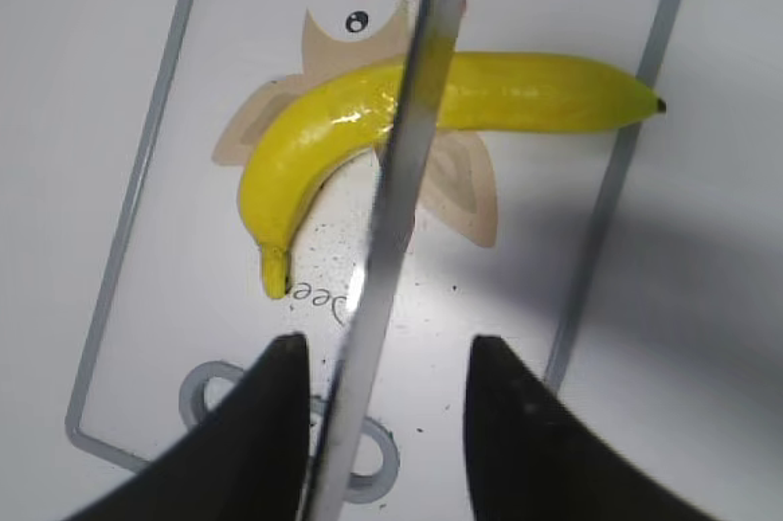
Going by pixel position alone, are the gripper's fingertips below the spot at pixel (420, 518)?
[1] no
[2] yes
1
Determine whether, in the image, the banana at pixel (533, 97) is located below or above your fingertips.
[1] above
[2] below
1
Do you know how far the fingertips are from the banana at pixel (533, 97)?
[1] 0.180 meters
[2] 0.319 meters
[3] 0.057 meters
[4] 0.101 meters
1
